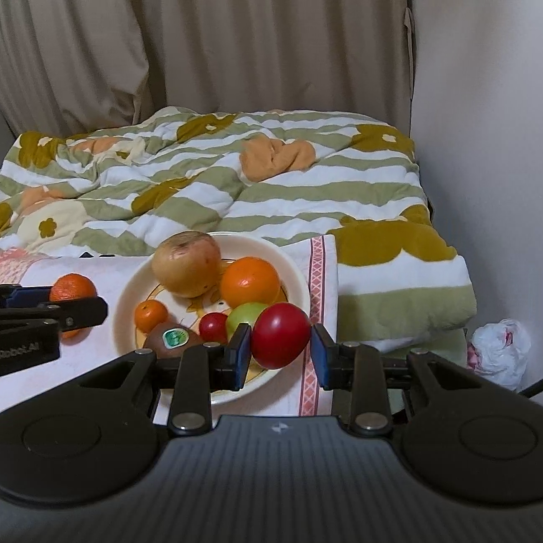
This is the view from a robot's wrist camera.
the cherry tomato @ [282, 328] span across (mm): 24
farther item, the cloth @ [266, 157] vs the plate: cloth
